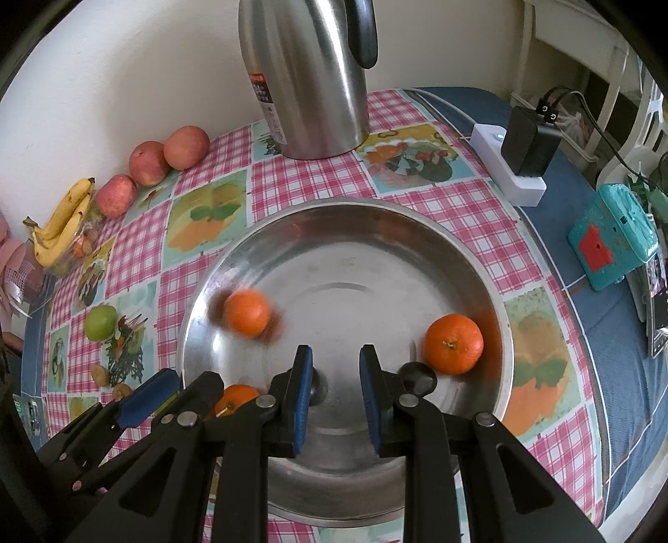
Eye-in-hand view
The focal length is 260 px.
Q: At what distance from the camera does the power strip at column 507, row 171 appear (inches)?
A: 7.7 in, roughly.
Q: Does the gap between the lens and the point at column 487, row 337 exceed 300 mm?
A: no
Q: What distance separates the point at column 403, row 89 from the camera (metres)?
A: The camera is 0.326 m from the point at column 403, row 89.
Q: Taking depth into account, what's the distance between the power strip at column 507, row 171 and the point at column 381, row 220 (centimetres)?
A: Somewhere around 15.3 cm.
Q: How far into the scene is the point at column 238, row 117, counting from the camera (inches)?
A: Its depth is about 13.0 in.
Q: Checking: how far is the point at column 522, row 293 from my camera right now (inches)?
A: Roughly 6.8 in.
